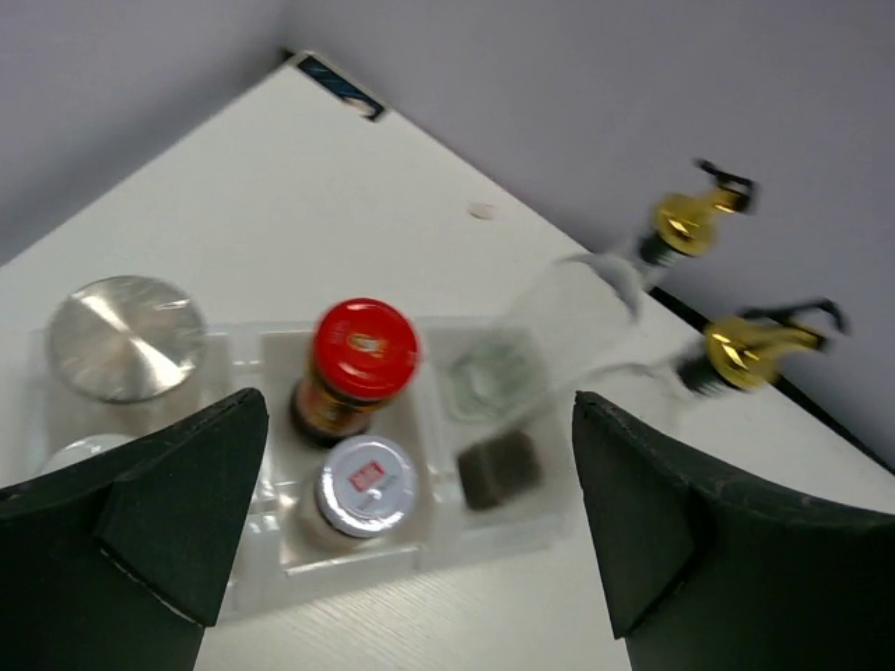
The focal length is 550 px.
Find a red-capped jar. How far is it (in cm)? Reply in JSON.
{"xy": [365, 348], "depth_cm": 32.7}
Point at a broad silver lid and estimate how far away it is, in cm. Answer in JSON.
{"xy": [126, 338], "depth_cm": 26.2}
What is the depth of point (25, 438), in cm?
36.4
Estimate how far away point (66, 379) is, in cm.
24.7
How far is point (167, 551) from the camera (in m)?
0.10
